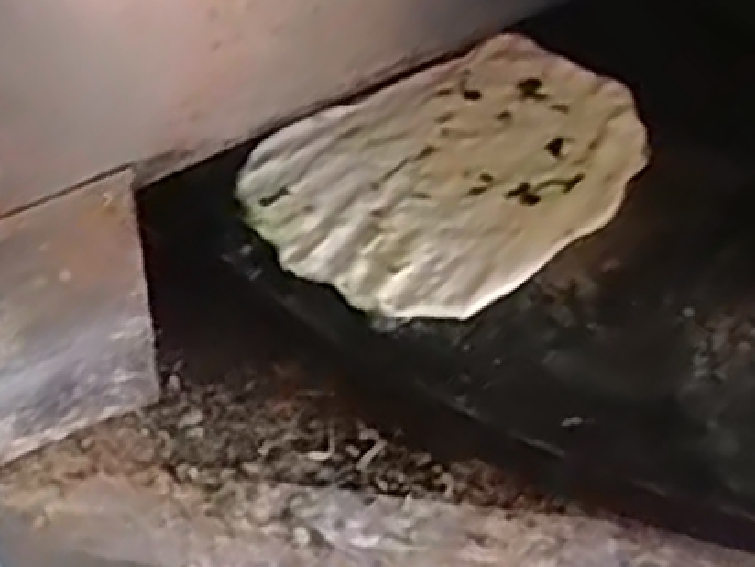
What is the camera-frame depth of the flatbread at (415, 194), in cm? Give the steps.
Opposite edges: (278, 264), (637, 111)
True size across the view ≈ 23.4 cm
Size in the image = √((637 - 278)² + (264 - 111)²) = 390 px
Focal length ≈ 1190 px
Distance from the camera = focal length · true size / size in the image = 1190 · 23.4 / 390 = 71.4 cm
